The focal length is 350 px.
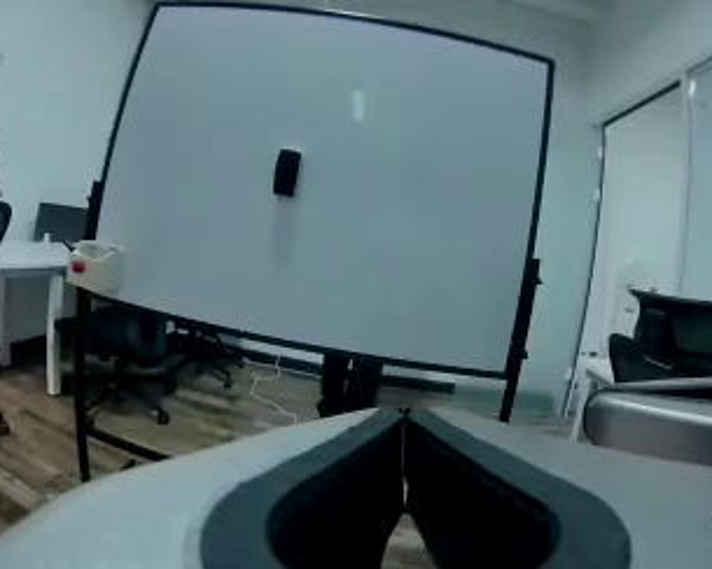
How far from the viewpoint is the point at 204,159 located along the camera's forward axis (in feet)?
2.745

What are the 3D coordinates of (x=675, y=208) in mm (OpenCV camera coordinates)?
(1768, -379, 1464)

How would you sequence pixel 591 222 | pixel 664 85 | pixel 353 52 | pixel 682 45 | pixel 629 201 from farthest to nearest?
1. pixel 591 222
2. pixel 629 201
3. pixel 664 85
4. pixel 682 45
5. pixel 353 52

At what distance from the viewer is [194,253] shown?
34.09 inches

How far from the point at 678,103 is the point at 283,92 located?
2.182 metres

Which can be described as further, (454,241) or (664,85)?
(664,85)

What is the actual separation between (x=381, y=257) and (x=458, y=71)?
1.735ft

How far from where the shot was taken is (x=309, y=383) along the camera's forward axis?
2634 millimetres

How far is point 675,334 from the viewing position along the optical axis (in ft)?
2.075

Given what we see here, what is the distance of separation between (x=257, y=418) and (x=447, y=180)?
1775 millimetres

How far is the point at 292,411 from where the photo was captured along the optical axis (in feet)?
7.120

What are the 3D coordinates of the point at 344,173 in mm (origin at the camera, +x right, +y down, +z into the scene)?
(-32, -268, 826)

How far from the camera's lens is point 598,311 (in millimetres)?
2189

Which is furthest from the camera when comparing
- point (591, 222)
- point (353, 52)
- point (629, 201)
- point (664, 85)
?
point (591, 222)

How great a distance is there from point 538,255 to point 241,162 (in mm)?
2241

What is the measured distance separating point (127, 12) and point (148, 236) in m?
2.520

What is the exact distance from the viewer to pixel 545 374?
2.460 m

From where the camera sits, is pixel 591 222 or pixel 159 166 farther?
pixel 591 222

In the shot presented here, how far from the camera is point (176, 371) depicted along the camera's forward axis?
222.8 cm

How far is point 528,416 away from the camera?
7.967 feet

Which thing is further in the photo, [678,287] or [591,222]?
[591,222]

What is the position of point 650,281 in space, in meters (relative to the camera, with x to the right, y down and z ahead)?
(1.719, 0.025, 1.668)

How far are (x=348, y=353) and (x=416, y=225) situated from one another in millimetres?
358
